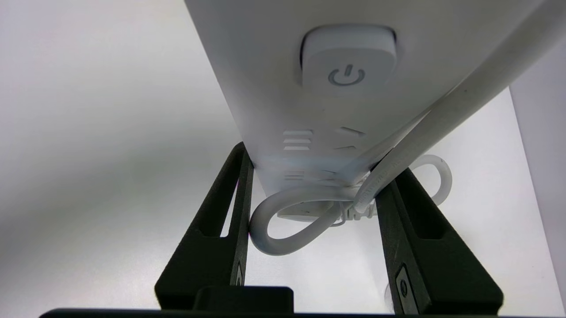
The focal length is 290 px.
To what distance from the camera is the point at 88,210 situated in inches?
9.46

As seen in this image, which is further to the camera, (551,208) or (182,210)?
(551,208)

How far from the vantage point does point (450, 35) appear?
5.3 centimetres

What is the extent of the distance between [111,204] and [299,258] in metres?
0.176

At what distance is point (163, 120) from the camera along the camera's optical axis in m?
0.252

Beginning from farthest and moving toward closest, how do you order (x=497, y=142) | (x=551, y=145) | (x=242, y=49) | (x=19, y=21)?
(x=497, y=142), (x=551, y=145), (x=19, y=21), (x=242, y=49)

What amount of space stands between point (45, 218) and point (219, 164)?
148 mm

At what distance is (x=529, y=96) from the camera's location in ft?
0.972

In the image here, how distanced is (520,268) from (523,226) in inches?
1.97

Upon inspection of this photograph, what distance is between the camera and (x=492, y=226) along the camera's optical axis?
33.1 cm

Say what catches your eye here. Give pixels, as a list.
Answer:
- white cord (283,230)
- power strip (309,88)

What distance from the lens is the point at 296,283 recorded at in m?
0.280

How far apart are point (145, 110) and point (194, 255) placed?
207 mm

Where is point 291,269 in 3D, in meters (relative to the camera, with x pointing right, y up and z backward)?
(0.006, -0.106, -0.278)

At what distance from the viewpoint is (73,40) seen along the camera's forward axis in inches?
9.31

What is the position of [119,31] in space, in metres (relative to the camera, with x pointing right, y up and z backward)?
(-0.142, 0.111, -0.244)

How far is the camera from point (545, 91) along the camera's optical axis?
0.921 ft

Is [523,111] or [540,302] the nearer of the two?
[523,111]
